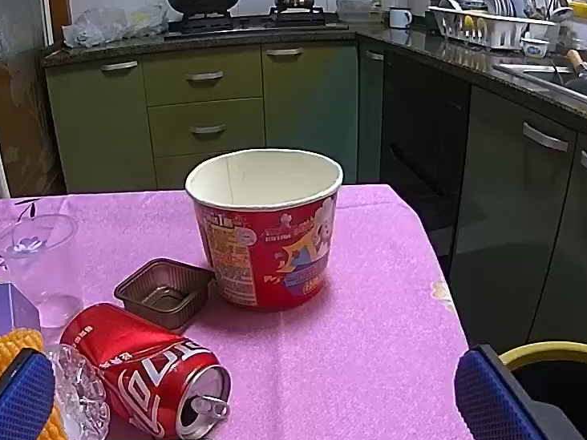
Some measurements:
### How far off is the red noodle bucket seen at [265, 236] from whoever took this picture, in cm? Answer in JSON.
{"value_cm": 37.7}

### The red noodle bucket seen at [265, 236]: how wide, in cm? Answer in JSON.
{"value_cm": 10.8}

### Please identify which of the brown tray seen at [165, 292] and the crushed red cola can seen at [145, 373] is nearest the camera. Answer in JSON.
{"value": "crushed red cola can"}

